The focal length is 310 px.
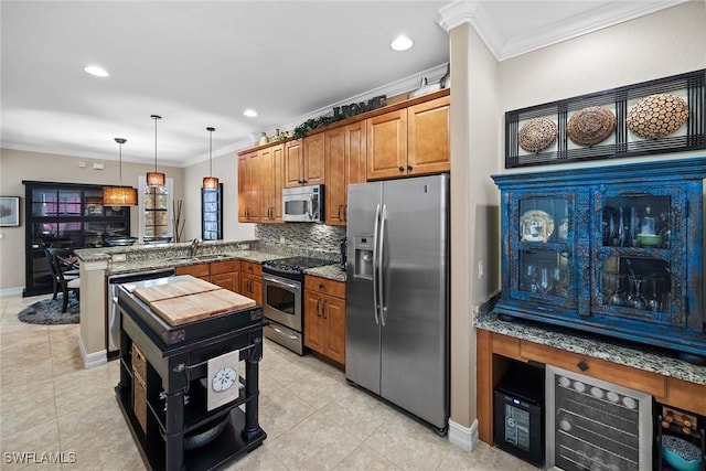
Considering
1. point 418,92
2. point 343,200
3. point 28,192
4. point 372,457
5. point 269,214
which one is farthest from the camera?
point 28,192

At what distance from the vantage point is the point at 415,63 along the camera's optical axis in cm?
276

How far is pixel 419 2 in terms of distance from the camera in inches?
78.5

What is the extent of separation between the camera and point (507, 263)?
2.12 m

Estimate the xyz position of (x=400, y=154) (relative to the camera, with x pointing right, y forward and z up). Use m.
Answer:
(0.42, 2.68, 0.71)

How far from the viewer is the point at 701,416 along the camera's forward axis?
1.55 meters

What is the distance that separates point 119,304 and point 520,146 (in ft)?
11.1

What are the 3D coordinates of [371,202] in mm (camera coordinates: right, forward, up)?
(151, 2533, 275)

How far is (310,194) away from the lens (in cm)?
356

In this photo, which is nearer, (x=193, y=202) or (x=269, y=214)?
(x=269, y=214)

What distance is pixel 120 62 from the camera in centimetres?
277

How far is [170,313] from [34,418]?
1812mm

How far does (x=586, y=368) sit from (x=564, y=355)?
0.11 metres

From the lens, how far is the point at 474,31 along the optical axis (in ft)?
6.82

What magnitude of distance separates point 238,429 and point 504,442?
180cm

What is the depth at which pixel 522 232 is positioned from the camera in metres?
2.09

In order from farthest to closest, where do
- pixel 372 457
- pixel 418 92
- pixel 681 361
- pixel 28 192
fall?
pixel 28 192 > pixel 418 92 > pixel 372 457 > pixel 681 361

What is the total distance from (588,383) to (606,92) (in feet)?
6.14

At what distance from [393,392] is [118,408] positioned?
2206 millimetres

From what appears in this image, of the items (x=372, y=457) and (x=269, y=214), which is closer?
(x=372, y=457)

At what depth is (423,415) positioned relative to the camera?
2.24 metres

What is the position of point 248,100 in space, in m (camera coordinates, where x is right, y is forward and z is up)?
(-1.26, 3.70, 1.63)

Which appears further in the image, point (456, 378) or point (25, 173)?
point (25, 173)
